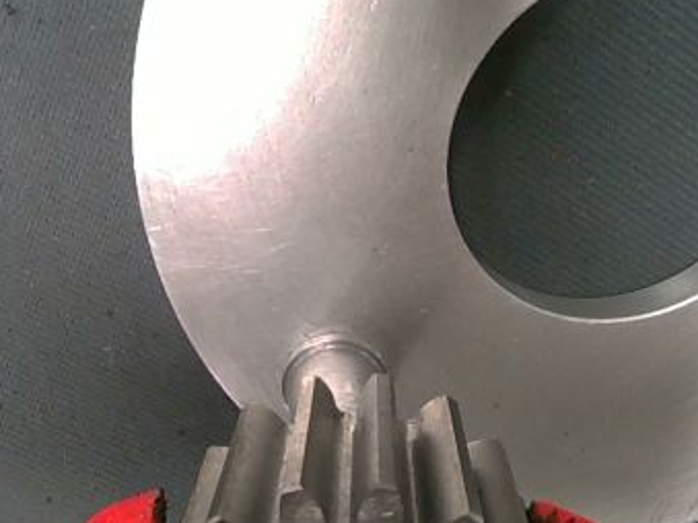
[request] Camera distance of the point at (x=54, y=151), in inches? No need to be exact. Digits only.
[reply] 5
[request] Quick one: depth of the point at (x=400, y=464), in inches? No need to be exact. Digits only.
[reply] 3
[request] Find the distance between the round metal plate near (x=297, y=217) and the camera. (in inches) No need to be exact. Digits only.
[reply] 5
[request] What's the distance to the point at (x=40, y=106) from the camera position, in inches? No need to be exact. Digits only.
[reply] 5
